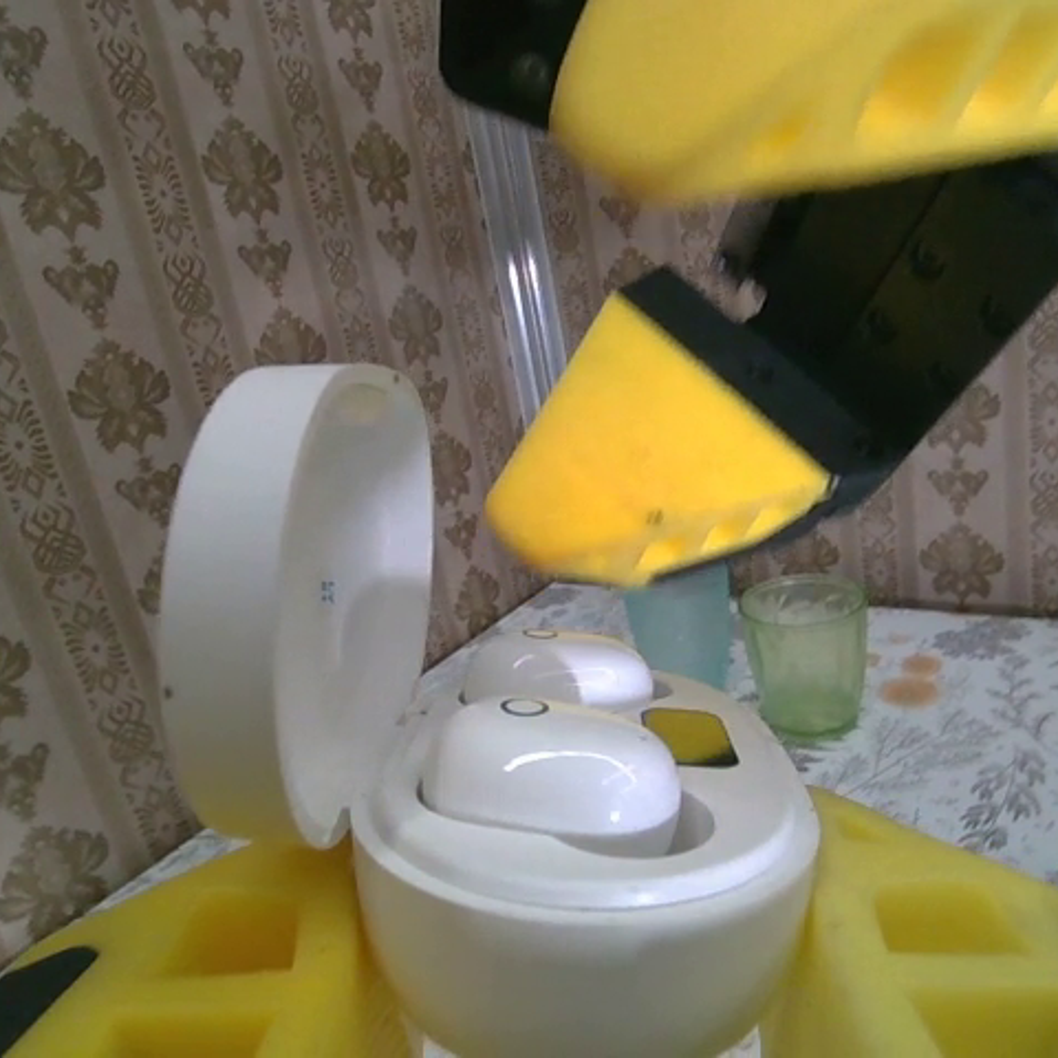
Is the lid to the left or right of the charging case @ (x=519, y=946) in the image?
left

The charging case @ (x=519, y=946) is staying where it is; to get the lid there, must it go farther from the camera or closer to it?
closer

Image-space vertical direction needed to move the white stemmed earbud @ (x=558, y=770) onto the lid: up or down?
up

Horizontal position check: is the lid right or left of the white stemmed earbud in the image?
left

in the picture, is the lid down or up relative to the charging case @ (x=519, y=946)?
up

